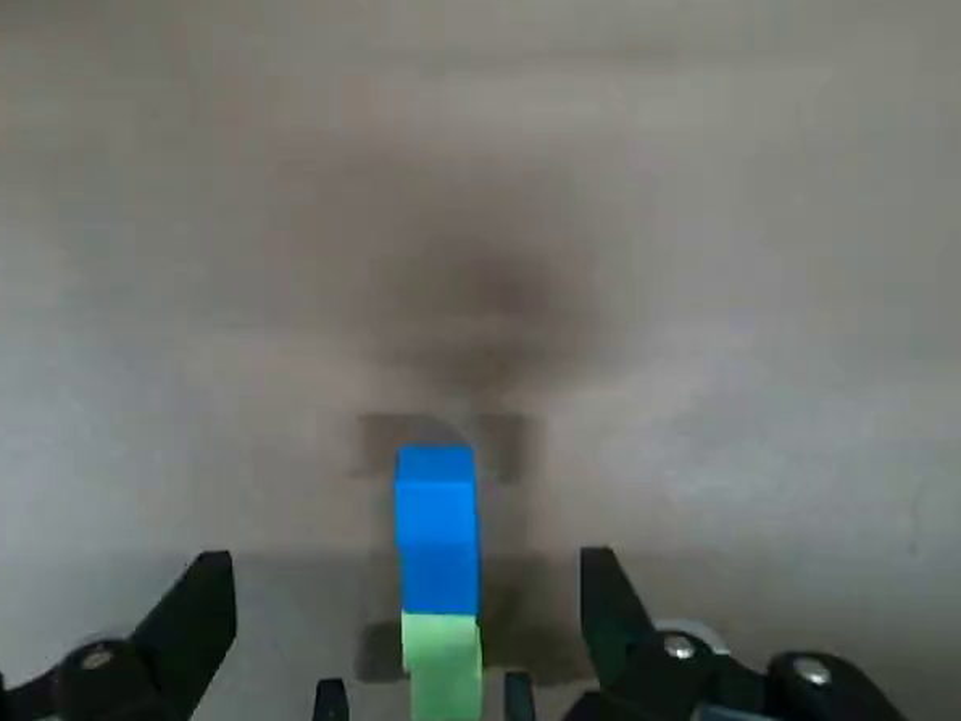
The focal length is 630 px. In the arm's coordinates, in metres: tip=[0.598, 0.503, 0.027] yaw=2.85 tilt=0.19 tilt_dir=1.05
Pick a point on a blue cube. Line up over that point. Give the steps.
Blue cube: at (437, 526)
Going straight down, the gripper lands at: (412, 555)
Gap right in the image ≈ 0.008 m
Gap up in the image ≈ 0.020 m
Image right, in the arm's axes = (cos(yaw), sin(yaw)) = (cos(2.85), sin(2.85)) = (-0.958, 0.287)
Image up, in the arm's axes = (-sin(yaw), cos(yaw)) = (-0.287, -0.958)
Move = gap right × image right + gap up × image up = 0.008 × (-0.958, 0.287) + 0.020 × (-0.287, -0.958) = (-0.013, -0.017) m
Goal = tip + move = (0.598, 0.503) + (-0.013, -0.017) = (0.585, 0.486) m
Distance to move = √((-0.013)² + (-0.017)²) = 0.021 m
Already lined up (within 0.02 m)? 0.021 ≥ 0.02, so no
